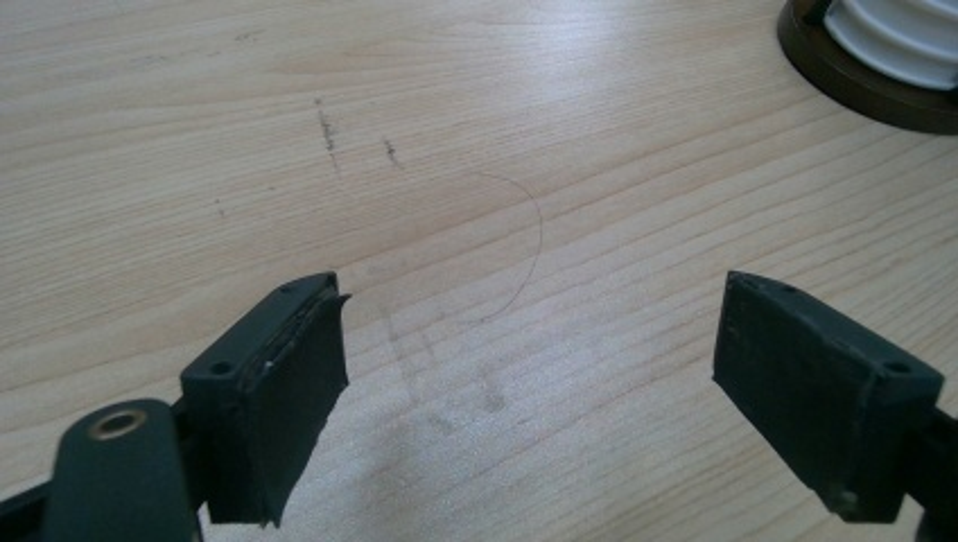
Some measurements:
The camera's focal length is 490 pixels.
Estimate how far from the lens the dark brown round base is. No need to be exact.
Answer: around 21 centimetres
